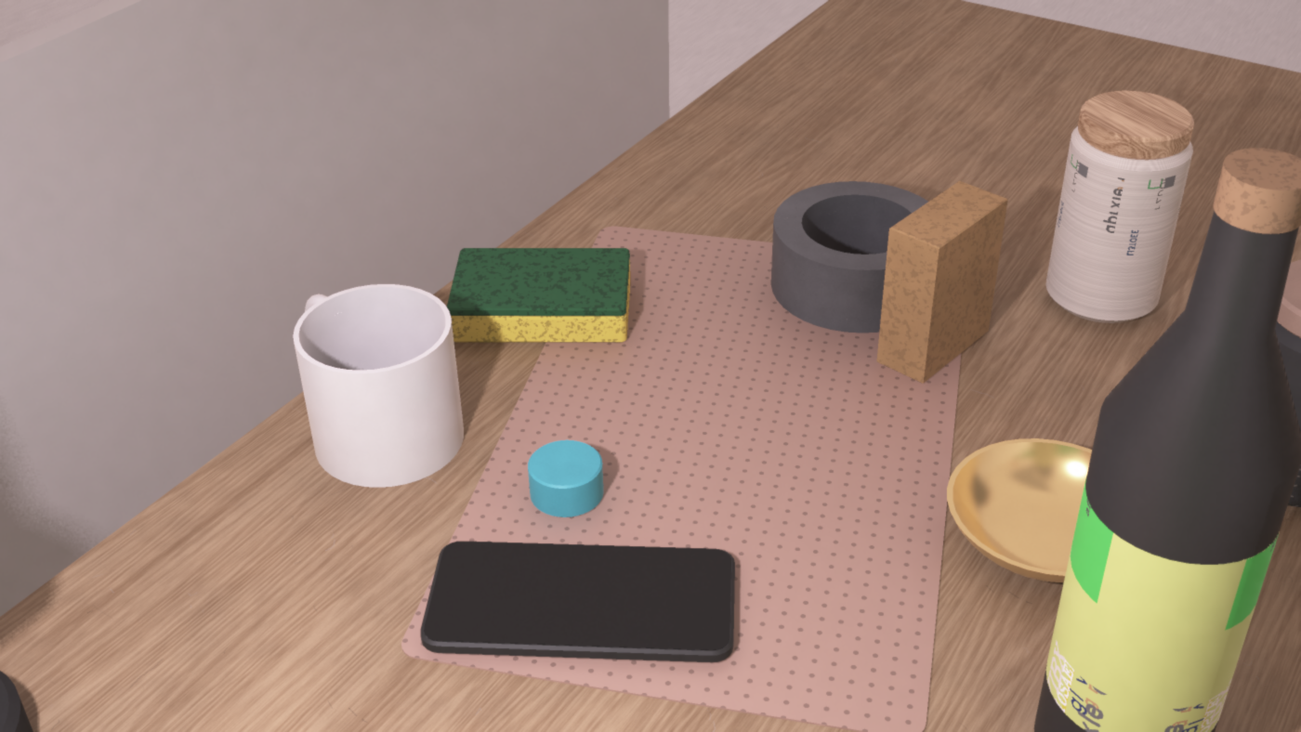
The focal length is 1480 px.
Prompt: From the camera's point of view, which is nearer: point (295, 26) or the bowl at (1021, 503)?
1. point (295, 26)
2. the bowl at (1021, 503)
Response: 2. the bowl at (1021, 503)

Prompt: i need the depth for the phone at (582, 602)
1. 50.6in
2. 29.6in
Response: 2. 29.6in

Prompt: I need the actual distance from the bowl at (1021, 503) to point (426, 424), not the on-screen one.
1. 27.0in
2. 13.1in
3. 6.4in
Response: 2. 13.1in

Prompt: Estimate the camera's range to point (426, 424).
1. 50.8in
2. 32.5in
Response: 2. 32.5in

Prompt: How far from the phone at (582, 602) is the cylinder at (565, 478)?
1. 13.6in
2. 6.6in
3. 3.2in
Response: 3. 3.2in

